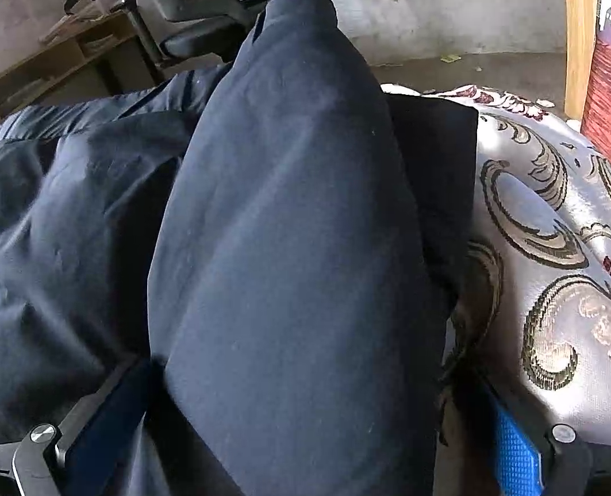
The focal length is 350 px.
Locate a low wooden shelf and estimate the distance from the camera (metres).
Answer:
(56, 64), 0.931 metres

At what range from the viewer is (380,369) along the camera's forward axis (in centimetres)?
6.5

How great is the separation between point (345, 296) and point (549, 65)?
1.909 meters

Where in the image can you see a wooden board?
(576, 14)

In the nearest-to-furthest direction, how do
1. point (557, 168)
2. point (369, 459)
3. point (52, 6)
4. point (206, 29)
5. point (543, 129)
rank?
1. point (369, 459)
2. point (557, 168)
3. point (543, 129)
4. point (206, 29)
5. point (52, 6)

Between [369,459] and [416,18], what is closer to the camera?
[369,459]

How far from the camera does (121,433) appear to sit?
76 millimetres

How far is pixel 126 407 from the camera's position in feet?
0.261

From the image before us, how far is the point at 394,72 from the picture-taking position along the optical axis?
1.472m

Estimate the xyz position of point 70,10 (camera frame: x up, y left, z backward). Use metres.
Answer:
(1.221, 1.177, -1.184)

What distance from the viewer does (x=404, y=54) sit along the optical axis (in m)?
1.537

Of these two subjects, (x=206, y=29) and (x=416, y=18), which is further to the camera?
(x=416, y=18)

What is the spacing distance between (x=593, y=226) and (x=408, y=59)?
1.744 meters

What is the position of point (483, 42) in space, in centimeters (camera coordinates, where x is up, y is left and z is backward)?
(105.1, -90.3, -141.2)

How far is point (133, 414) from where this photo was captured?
83mm

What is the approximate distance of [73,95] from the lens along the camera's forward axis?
1398 mm

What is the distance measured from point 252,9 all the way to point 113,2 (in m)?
1.229

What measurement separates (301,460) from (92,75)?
6.980ft

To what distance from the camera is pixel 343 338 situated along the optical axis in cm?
6.9
